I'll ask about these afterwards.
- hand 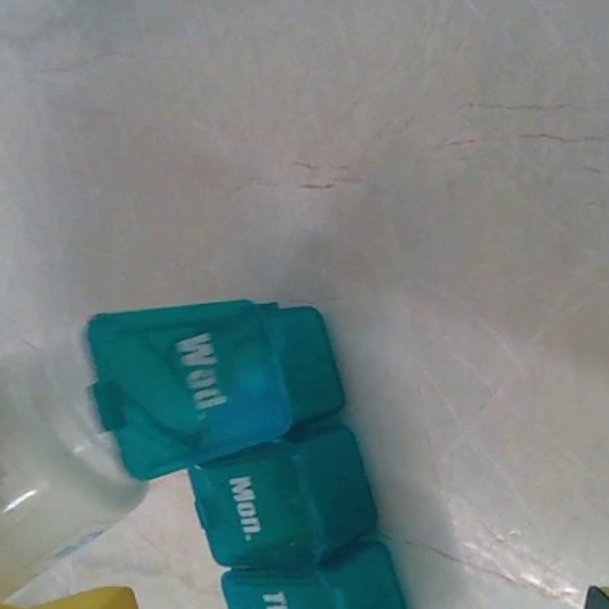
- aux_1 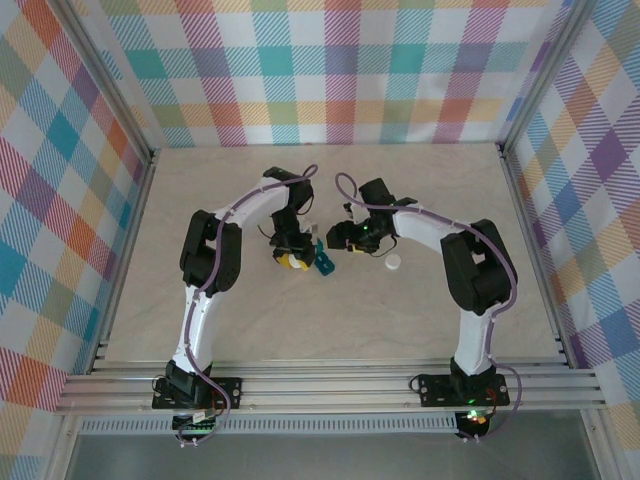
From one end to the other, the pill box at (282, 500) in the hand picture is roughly 40 millimetres.
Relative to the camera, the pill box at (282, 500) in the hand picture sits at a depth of 136 millimetres.
